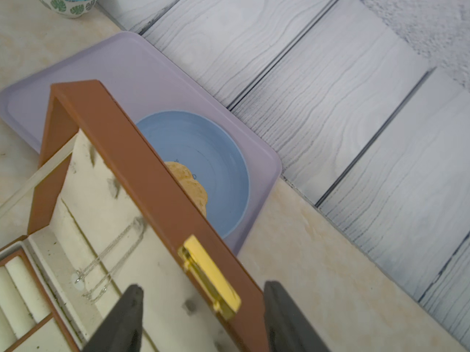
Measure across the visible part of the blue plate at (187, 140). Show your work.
True size ≈ 18.3 cm
Edge pixels: (168, 111), (244, 211)
Apparent size = sqrt((244 - 168)^2 + (211 - 111)^2) = 126 px
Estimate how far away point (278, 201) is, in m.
0.403
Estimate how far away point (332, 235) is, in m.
0.414
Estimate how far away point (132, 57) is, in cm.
44.3
